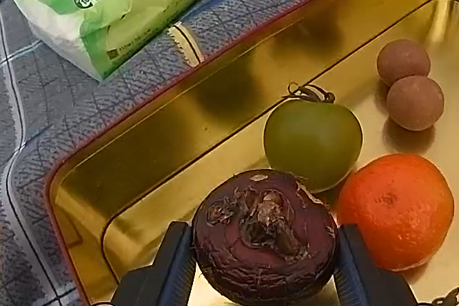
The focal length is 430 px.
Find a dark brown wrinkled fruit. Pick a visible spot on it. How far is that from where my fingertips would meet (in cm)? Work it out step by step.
Where the fingertips would meet: at (264, 240), depth: about 12.9 cm
Dark brown wrinkled fruit: at (261, 236), depth: about 10.6 cm
Forward = object depth - fingertip depth = 10.6 - 12.9 = -2.3 cm
Right of the fingertips: about -0.1 cm
Down from the fingertips: about -0.8 cm
Total distance = sqrt(forward^2 + right^2 + down^2) = sqrt((-2.3)^2 + (-0.1)^2 + (-0.8)^2) = 2.4 cm
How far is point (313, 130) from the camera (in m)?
0.15
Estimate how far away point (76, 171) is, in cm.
14.5
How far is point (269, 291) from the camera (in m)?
0.10
